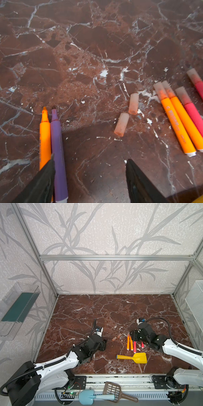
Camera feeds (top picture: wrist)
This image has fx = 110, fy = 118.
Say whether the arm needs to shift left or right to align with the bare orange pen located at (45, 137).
Left

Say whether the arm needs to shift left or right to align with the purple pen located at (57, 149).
Left

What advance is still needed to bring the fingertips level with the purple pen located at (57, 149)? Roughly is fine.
2 inches

